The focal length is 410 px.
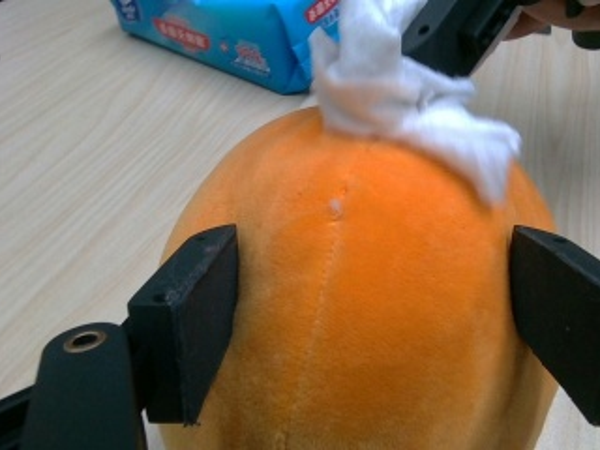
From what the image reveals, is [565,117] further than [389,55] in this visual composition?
Yes

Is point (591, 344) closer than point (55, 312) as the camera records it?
Yes

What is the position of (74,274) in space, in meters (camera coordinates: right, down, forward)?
(-0.108, 0.024, 0.206)

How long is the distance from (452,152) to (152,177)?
0.664ft

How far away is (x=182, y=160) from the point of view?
256 mm

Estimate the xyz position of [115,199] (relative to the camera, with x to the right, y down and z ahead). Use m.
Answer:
(-0.103, -0.014, 0.238)

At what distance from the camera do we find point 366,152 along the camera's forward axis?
8.6 centimetres

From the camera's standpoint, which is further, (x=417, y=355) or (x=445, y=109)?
(x=445, y=109)

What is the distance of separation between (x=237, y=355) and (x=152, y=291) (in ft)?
0.076

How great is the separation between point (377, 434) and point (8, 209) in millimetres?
247

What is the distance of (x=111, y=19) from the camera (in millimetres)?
398

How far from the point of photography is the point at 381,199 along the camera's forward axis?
0.264 ft

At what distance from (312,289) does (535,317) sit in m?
0.044

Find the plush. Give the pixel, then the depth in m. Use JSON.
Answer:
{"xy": [362, 300], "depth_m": 0.074}

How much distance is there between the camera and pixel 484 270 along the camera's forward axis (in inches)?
3.13

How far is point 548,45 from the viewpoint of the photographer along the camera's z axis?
0.322 m

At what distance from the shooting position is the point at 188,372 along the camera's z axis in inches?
2.62

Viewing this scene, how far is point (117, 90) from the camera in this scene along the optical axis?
313mm
